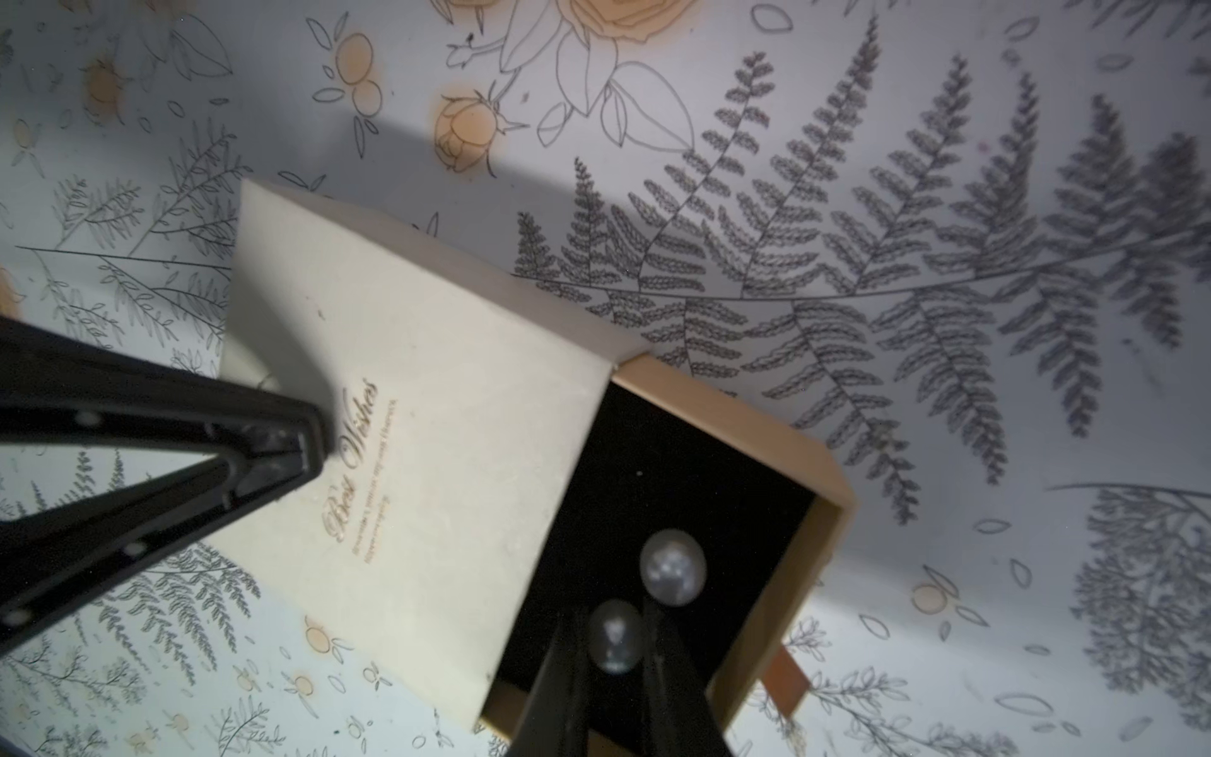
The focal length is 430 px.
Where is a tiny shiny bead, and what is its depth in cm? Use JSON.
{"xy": [670, 558], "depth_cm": 8.4}
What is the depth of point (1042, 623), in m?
0.098
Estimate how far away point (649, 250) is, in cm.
10.6
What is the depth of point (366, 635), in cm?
10.4
